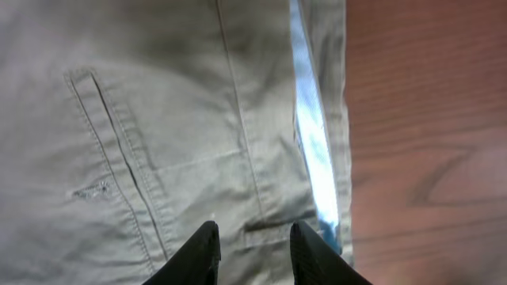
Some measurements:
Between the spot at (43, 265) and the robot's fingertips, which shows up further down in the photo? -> the spot at (43, 265)
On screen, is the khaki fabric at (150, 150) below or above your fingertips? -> above
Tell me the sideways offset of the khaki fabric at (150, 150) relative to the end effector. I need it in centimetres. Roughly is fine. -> left by 7
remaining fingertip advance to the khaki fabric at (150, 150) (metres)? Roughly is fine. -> 0.09
